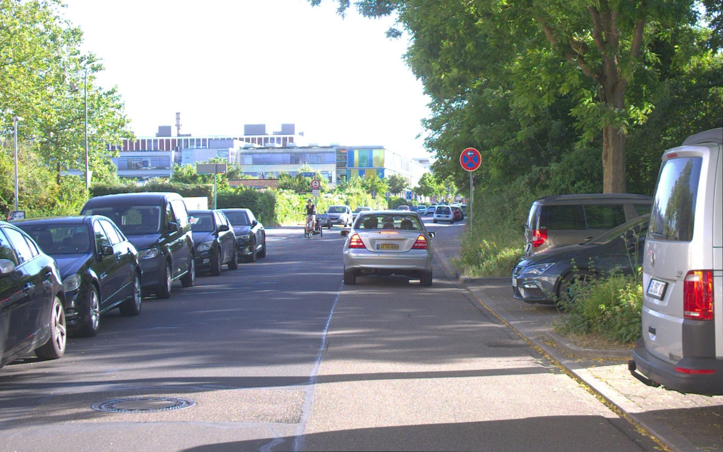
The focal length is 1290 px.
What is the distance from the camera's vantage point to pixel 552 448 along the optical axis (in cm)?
828

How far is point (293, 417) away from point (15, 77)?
173 feet

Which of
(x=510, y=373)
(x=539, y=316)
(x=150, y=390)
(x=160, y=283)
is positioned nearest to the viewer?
(x=150, y=390)

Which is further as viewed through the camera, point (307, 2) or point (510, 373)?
point (307, 2)

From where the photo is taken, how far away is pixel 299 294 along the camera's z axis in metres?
21.6

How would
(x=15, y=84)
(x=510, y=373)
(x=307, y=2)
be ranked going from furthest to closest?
(x=15, y=84)
(x=307, y=2)
(x=510, y=373)

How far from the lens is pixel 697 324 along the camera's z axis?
322 inches

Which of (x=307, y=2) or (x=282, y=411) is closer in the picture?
(x=282, y=411)

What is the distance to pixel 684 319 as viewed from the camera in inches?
332

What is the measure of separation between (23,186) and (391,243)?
3290cm

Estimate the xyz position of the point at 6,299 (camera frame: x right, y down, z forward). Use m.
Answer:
(-2.95, 0.65, 10.79)

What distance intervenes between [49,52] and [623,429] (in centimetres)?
5173

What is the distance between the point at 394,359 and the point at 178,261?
31.1 ft

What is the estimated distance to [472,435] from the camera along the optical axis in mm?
8762

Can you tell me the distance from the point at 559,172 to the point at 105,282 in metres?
25.0

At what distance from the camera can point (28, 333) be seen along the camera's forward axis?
11403 millimetres

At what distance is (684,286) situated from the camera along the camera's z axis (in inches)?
333

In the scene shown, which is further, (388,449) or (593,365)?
(593,365)

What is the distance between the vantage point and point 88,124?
2755 inches

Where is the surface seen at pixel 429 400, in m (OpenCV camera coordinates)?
(0.56, 1.41, 10.24)

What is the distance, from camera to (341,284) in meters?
24.7

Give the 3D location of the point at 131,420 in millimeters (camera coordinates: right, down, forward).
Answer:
(-1623, 1410, 9204)

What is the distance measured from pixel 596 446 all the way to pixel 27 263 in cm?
583
